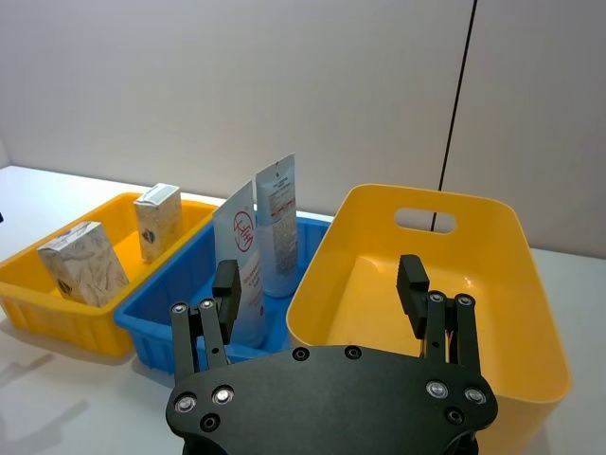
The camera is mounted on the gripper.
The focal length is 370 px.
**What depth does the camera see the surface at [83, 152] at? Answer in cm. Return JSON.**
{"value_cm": 78.7}

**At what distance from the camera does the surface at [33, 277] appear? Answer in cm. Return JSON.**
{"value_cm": 44.3}

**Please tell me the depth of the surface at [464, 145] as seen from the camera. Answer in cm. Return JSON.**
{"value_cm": 56.7}

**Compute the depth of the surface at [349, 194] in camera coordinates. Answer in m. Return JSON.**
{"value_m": 0.472}

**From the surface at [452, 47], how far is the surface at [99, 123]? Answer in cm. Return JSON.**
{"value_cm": 65.4}

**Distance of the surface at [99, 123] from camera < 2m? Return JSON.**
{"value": true}

